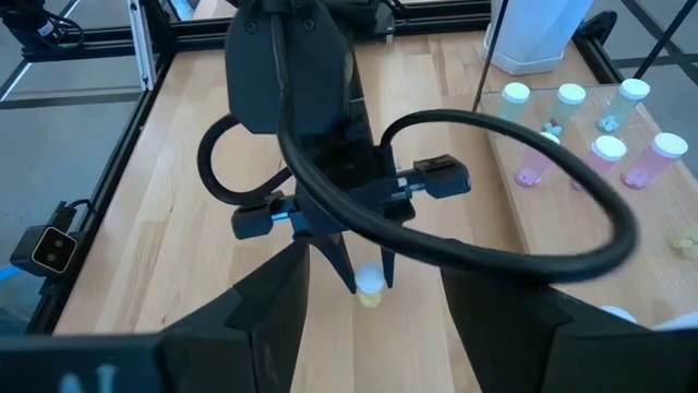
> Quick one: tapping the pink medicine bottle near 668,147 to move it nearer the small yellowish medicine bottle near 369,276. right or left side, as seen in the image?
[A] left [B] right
[B]
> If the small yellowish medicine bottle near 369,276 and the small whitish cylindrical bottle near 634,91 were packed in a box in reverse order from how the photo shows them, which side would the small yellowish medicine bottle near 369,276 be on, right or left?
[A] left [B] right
[B]
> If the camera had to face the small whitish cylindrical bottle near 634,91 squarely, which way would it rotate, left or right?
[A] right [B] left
[A]
